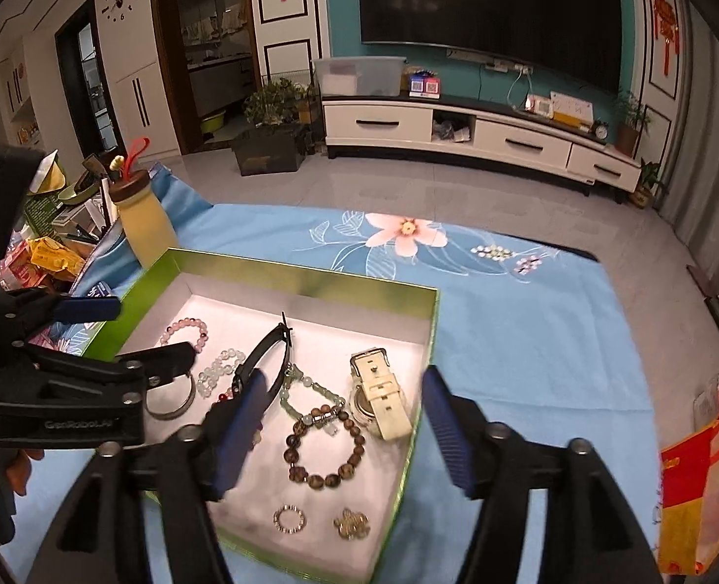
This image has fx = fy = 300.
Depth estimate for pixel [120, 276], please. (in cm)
34.3 cm from the camera.
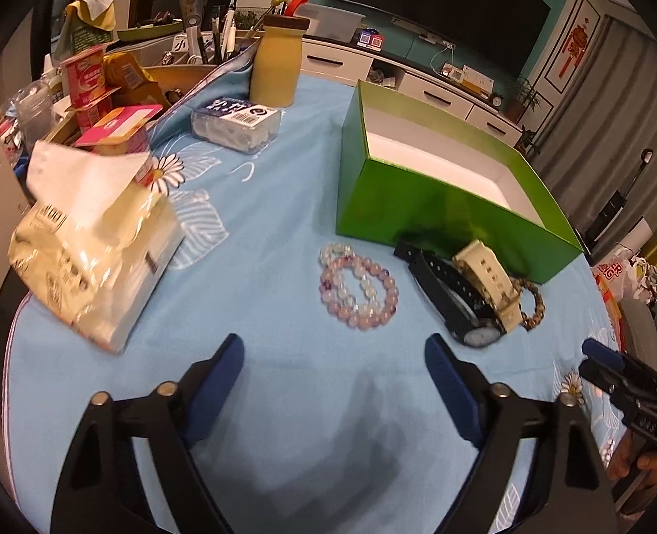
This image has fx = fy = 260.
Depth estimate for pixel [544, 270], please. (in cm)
22.5 cm from the camera.
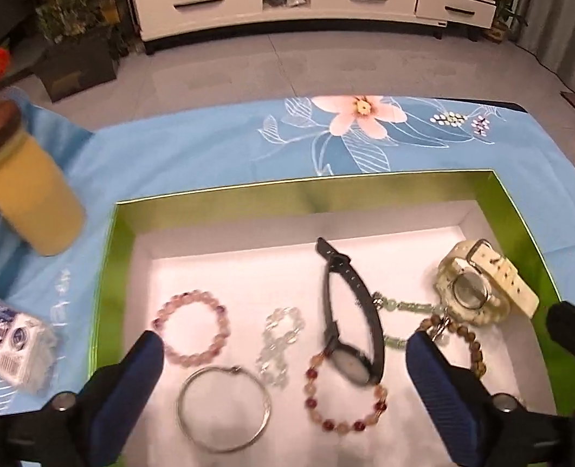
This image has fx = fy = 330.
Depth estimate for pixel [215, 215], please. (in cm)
21.9 cm from the camera.
